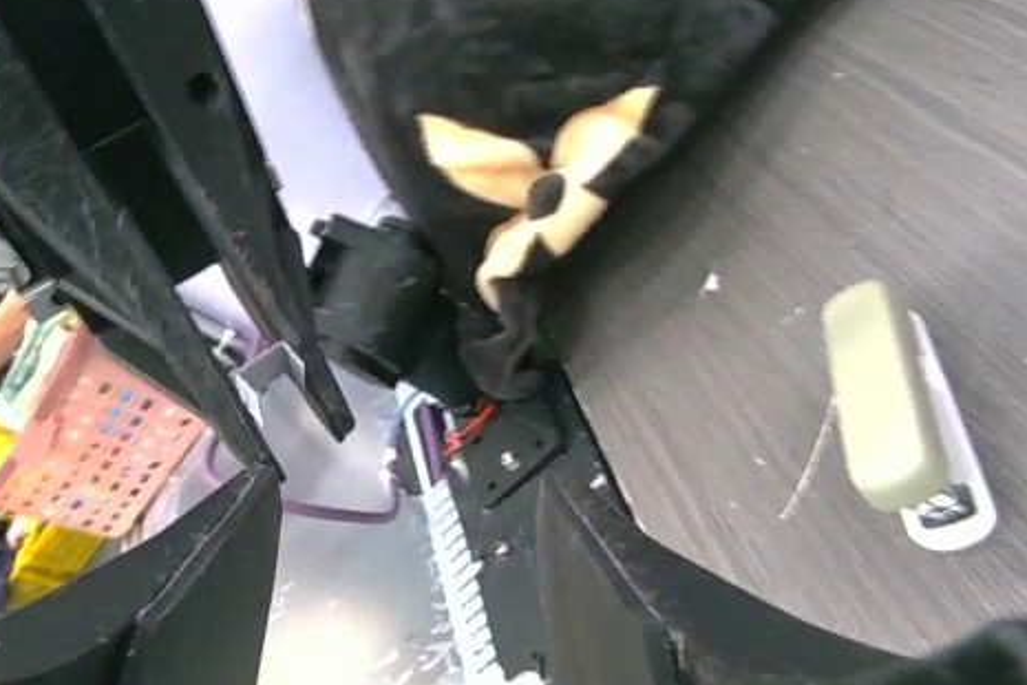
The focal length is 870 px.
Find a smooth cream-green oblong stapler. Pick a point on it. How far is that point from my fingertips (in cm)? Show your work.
Where the fingertips would meet: at (406, 487), depth ≈ 14.9 cm
Smooth cream-green oblong stapler: at (913, 467), depth ≈ 28.3 cm
Forward = object depth − fingertip depth = 28.3 − 14.9 = 13.4 cm
Right of the fingertips ≈ 16.5 cm
Down from the fingertips ≈ 1.0 cm
Distance = √(forward² + right² + down²) = √(13.4² + 16.5² + 1.0²) = 21.3 cm
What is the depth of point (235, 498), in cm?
12.6
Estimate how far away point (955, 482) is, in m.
0.31
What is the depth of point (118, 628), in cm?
8.0
